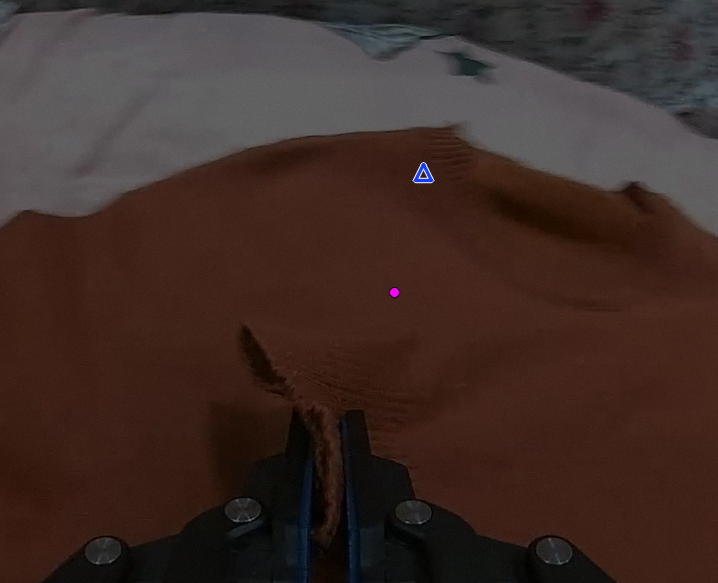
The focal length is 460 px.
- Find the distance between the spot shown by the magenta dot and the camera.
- 18.1 centimeters
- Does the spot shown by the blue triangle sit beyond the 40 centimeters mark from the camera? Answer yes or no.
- no
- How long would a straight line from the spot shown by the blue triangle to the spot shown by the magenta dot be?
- 6.7 centimeters
